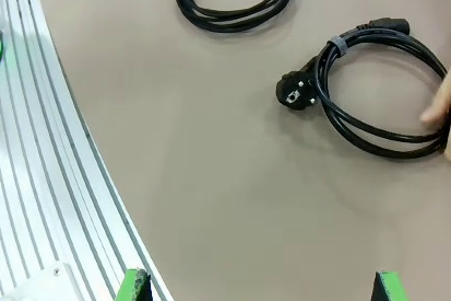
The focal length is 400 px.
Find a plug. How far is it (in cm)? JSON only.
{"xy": [295, 91], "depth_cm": 37.4}
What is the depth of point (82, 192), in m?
0.550
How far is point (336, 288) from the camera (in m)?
0.318
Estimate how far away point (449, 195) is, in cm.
33.5
